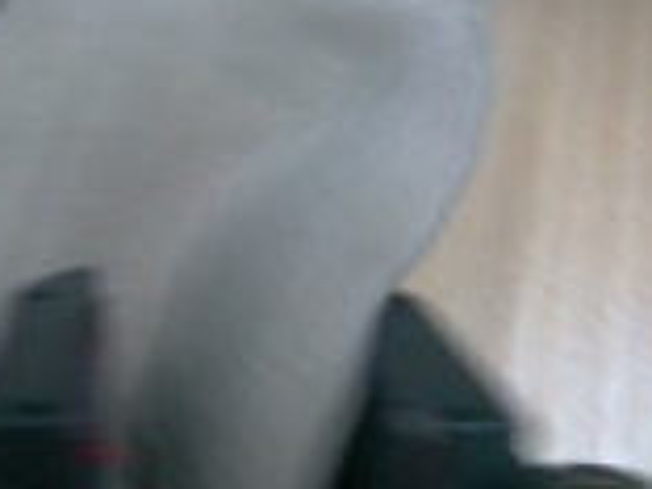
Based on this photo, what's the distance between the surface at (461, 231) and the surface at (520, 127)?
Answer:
23 mm
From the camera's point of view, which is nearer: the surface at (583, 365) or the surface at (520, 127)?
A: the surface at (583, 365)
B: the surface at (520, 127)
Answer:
A
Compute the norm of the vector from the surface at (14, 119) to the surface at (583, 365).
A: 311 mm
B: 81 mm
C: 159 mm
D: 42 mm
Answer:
B
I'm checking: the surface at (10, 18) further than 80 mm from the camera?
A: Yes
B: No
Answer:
A
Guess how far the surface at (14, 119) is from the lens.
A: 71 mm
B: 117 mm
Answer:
B
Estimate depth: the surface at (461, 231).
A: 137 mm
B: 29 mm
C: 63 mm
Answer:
A
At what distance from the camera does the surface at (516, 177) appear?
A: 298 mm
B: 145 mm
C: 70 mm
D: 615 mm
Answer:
B
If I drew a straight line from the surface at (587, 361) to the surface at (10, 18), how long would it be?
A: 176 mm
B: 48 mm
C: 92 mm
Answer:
C
